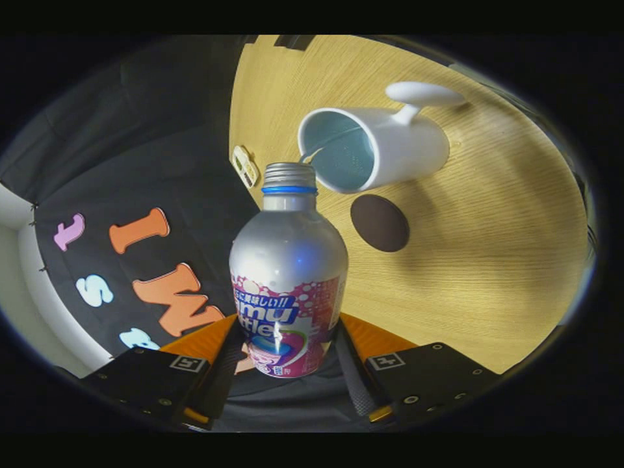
Tell me the distance between the camera and the silver bottle at <287, 273>.
About 3.6 inches.
Compute the depth difference, the dark round coaster at <379, 223> minus the white cup at <379, 149>.
About 5.3 inches.
What is the distance between the camera and the point at <406, 259>?
About 9.1 inches.
checking depth order, the point at <444, 285> or the point at <399, 160> nearer the camera?
The point at <399, 160>.
Check: the point at <375, 289> nearer than 5.6 inches to camera? Return a boolean.
False
The point at <403, 127>: less than 7 inches from camera? Return a boolean.
True
Give the depth of the point at <121, 342> relative to the camera.
About 17.5 inches.
